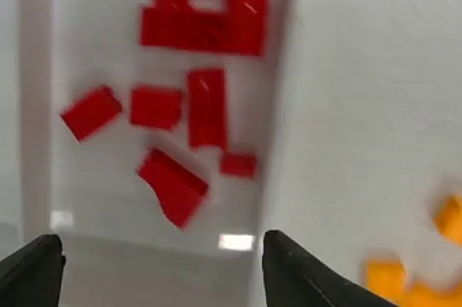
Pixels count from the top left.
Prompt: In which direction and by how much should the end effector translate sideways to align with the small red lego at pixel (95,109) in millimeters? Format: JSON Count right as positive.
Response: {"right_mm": -30}

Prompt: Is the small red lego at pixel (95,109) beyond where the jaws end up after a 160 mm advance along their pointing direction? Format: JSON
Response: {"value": false}

